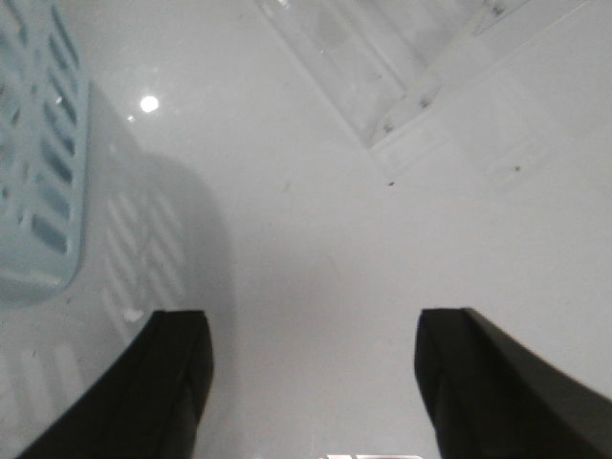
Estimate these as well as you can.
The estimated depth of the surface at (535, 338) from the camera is 297 mm.
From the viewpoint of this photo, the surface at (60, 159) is 262 mm away.
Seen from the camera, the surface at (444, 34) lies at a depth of 357 mm.
